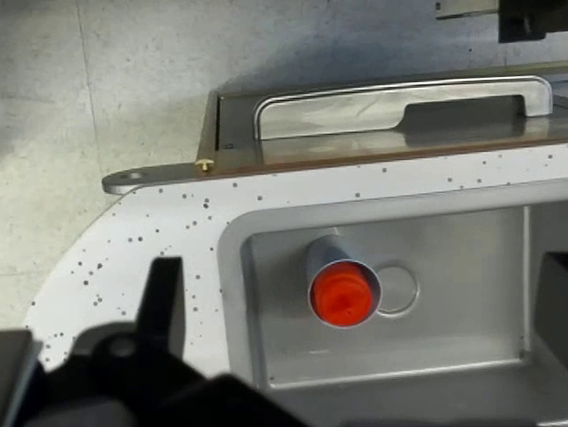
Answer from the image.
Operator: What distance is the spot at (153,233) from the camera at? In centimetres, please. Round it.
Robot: I'd say 41 centimetres.
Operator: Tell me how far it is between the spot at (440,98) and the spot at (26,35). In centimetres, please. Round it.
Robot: I'd say 64 centimetres.
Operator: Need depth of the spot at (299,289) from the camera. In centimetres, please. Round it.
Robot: Its depth is about 50 centimetres.
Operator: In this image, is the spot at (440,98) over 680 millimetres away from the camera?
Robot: no
